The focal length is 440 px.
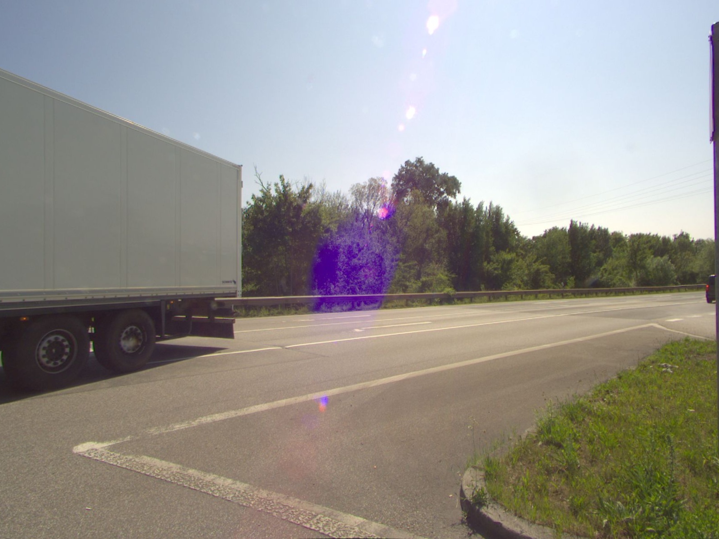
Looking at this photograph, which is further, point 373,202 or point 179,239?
point 373,202

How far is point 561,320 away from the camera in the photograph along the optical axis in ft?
56.9

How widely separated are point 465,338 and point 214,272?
6.62 metres

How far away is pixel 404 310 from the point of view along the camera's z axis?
21.9m

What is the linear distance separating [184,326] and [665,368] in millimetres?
9805

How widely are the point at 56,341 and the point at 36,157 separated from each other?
2.42 meters

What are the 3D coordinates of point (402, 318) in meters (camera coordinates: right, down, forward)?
(1.74, 1.89, 17.79)

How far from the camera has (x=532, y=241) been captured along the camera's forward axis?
2791 inches

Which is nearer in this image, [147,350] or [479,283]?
[147,350]

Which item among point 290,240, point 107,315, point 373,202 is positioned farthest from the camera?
point 373,202

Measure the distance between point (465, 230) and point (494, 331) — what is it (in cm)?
4049

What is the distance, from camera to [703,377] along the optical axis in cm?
629

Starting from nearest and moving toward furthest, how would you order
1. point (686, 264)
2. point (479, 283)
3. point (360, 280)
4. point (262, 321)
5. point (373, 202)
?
point (262, 321) < point (360, 280) < point (479, 283) < point (373, 202) < point (686, 264)

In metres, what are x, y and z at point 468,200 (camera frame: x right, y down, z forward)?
(12.82, -7.86, 52.56)

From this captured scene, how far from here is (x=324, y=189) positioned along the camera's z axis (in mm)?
55501

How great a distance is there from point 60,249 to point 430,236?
4646 cm

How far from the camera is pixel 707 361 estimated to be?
25.8ft

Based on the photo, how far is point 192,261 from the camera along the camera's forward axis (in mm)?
8535

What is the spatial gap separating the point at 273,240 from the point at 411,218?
33331mm

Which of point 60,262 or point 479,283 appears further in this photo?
point 479,283

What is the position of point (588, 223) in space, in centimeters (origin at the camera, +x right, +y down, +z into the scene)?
(3483, -670, 6781)

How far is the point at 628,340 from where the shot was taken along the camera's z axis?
1143 centimetres

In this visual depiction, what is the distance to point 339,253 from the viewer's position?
2487 centimetres
